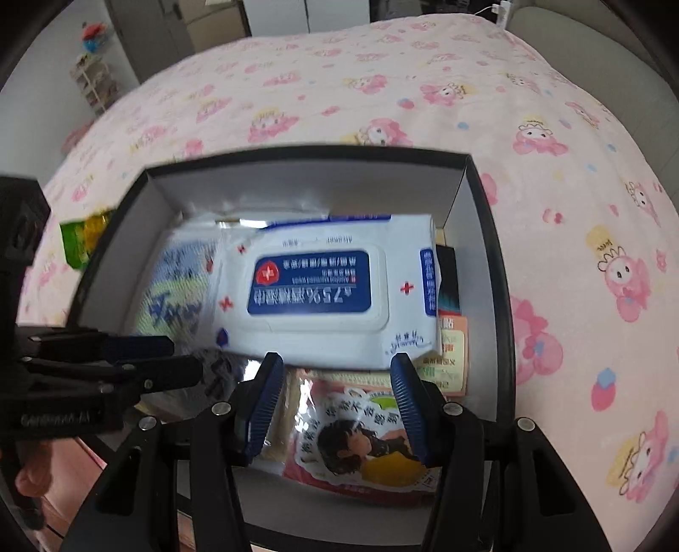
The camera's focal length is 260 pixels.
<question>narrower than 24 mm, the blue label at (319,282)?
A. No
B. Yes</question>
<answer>A</answer>
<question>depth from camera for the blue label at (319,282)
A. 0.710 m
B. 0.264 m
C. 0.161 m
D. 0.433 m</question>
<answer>C</answer>
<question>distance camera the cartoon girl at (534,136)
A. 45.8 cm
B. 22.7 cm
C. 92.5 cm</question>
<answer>B</answer>
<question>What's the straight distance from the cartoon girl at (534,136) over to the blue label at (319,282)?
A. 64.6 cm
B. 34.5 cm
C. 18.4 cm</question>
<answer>B</answer>
